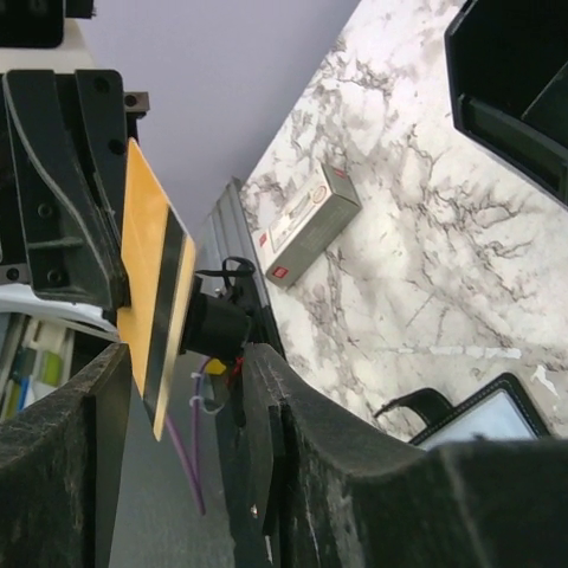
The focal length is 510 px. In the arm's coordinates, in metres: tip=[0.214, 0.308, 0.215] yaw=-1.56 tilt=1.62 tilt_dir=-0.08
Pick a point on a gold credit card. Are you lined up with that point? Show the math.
Gold credit card: at (157, 243)
Going straight down, the gripper lands at: (188, 350)
Error right in the picture ≈ 0.020 m (measured parallel to the ground, though from here the point appears left of the landing spot)
Error up in the picture ≈ 0.015 m
Picture right, in the arm's axes = (cos(yaw), sin(yaw)) = (cos(-1.56), sin(-1.56)) = (0.011, -1.000)
Picture up, in the arm's axes = (-sin(yaw), cos(yaw)) = (1.000, 0.011)
Move = error right × picture right + error up × picture up = 0.020 × (0.011, -1.000) + 0.015 × (1.000, 0.011) = (0.015, -0.020) m
Target = tip + move = (0.214, 0.308) + (0.015, -0.020) = (0.229, 0.288) m
Distance to move = √(0.015² + (-0.020)²) = 0.025 m
Lined up (within 0.02 m)? 0.025 ≥ 0.02, so no
